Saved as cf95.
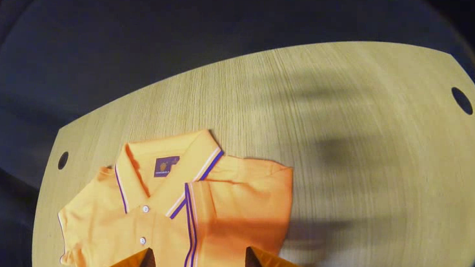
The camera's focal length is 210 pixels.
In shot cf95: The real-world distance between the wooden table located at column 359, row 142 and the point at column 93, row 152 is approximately forty-three centimetres.
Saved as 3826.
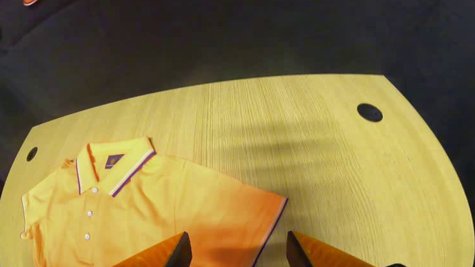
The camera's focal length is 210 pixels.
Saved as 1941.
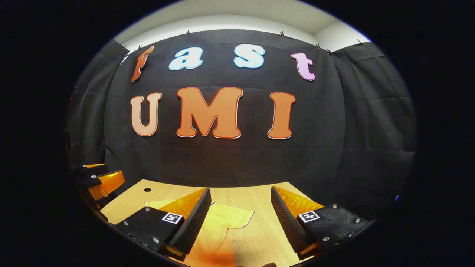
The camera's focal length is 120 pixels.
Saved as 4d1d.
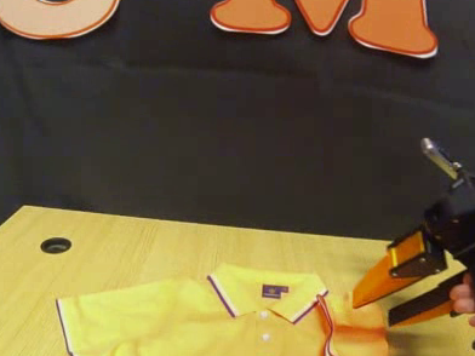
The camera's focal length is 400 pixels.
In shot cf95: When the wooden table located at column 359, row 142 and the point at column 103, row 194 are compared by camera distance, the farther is the point at column 103, row 194.
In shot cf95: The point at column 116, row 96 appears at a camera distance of thirty-eight centimetres.
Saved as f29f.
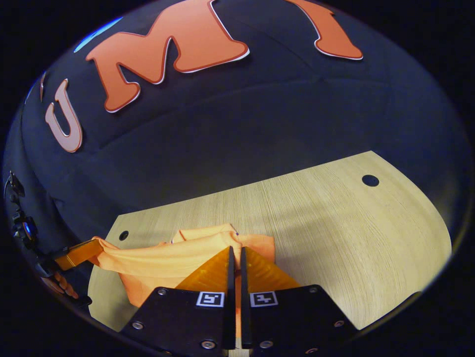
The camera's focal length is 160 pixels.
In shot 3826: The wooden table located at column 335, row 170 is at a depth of twenty-five centimetres.
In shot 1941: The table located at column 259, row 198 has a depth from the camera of fifty-four centimetres.
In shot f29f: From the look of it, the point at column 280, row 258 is twenty-five centimetres from the camera.
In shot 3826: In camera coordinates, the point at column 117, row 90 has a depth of forty centimetres.
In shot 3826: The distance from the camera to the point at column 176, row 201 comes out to twenty-three centimetres.
